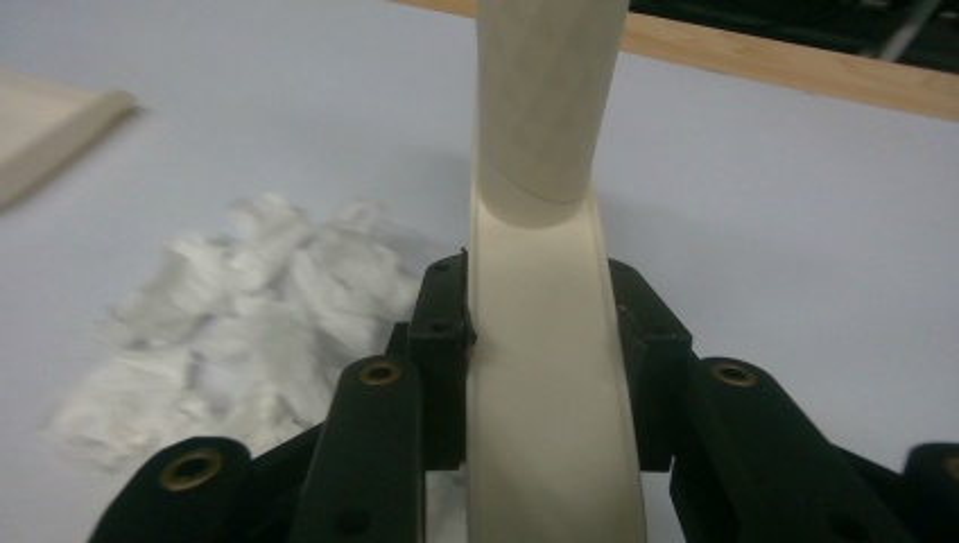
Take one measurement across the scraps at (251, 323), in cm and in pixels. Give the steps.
Actual size ≈ 11.8 cm
Edge pixels: (143, 459), (345, 208)
Apparent size = sqrt((345 - 143)^2 + (459 - 208)^2) = 322 px
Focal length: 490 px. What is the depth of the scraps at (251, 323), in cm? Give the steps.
Depth = focal length * actual size / apparent size = 490 * 11.8 / 322 = 18.0 cm
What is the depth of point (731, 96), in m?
0.282
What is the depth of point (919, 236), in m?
0.222
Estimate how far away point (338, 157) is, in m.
0.241
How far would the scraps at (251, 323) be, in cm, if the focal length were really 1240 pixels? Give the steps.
Depth = focal length * actual size / apparent size = 1240 * 11.8 / 322 = 45.4 cm
